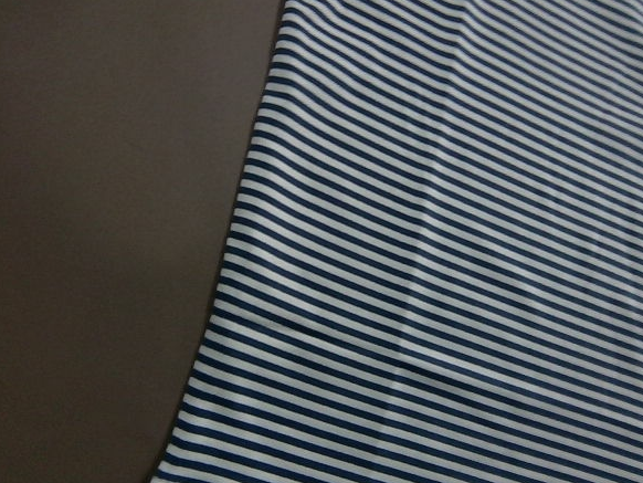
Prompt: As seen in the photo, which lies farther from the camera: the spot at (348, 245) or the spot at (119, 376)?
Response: spot at (348, 245)

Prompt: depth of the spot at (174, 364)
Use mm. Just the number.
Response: 195

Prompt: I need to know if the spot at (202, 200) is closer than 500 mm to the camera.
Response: Yep.

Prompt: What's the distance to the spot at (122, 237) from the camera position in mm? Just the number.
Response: 194

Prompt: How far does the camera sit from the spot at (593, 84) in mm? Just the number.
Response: 266

